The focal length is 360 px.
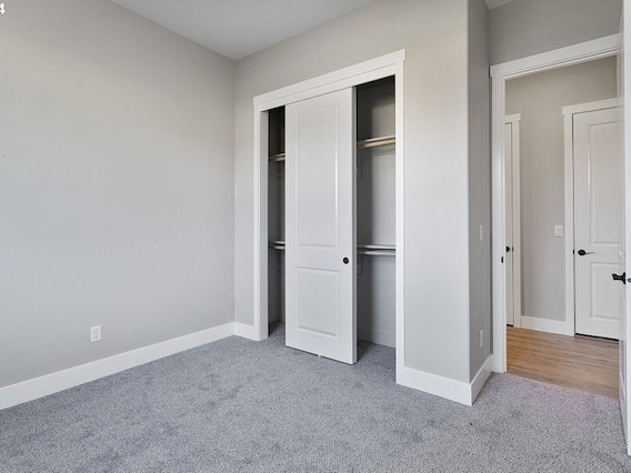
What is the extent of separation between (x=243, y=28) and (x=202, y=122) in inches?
35.7

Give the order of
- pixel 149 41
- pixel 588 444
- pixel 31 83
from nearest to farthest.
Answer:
pixel 588 444
pixel 31 83
pixel 149 41

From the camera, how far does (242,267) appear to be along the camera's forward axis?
367 cm

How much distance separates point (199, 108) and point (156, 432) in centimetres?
271

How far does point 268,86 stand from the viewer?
3432 millimetres

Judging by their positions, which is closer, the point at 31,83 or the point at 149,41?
the point at 31,83

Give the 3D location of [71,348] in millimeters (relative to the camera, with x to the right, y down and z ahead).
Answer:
(-1738, 796, 2514)

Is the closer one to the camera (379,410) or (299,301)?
(379,410)

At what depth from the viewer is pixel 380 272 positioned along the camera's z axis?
3495mm

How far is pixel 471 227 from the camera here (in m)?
2.38

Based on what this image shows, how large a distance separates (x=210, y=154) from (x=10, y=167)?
1584mm

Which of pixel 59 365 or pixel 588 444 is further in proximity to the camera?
pixel 59 365

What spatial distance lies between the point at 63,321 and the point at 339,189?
225cm

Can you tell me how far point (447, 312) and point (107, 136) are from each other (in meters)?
2.80

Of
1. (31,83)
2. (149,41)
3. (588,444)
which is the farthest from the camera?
(149,41)

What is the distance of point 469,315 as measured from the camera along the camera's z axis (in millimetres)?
2338

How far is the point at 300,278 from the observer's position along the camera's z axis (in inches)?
129

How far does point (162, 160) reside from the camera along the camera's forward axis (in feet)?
10.1

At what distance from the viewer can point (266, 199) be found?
3577 millimetres

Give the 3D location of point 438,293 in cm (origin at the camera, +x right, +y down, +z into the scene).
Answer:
(83, 39, 244)

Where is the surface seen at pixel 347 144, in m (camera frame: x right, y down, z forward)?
(0.26, -0.74, 2.90)

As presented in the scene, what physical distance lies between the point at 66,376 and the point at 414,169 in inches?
112

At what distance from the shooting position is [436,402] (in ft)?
7.58
